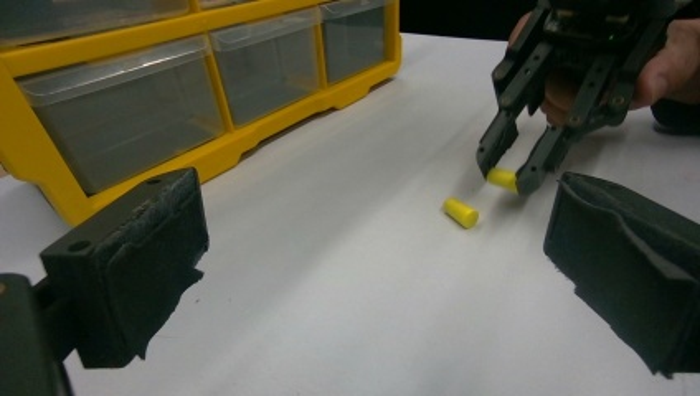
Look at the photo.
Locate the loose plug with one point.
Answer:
461,213
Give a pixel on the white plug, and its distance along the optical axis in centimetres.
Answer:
I don't see the white plug anywhere in the frame.
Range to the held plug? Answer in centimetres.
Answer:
~23.1 centimeters
